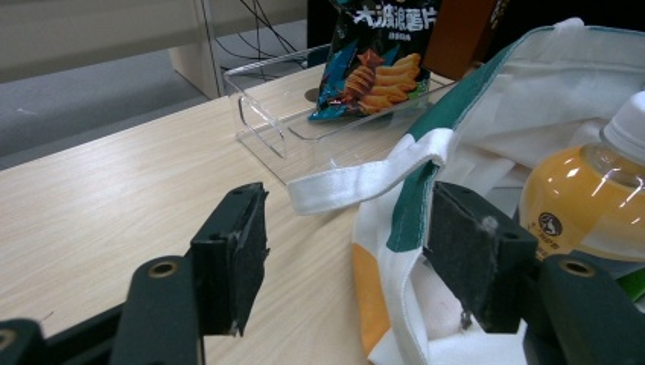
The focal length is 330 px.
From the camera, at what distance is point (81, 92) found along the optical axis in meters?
1.747

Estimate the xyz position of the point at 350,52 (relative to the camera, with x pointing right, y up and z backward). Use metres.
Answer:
(0.030, 0.138, -0.348)

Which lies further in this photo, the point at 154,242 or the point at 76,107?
the point at 76,107

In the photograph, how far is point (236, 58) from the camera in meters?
2.072

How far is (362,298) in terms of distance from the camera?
21.3cm

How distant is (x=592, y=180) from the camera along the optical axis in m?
0.138

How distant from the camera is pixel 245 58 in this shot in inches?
81.80

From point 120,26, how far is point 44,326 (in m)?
1.372

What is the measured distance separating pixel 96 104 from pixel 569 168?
6.585 ft

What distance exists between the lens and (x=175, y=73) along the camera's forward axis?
1948mm

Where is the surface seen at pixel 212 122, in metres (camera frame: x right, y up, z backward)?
(-0.138, 0.075, -0.412)

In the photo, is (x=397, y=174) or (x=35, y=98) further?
(x=35, y=98)

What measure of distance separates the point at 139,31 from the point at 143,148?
1210 mm

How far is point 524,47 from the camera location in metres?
0.228

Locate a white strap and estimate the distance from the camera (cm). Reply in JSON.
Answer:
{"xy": [365, 183], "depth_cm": 18.6}

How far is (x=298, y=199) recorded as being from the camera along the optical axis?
0.209 m

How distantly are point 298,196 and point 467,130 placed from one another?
170mm

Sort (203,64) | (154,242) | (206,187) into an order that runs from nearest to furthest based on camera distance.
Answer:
(154,242) < (206,187) < (203,64)
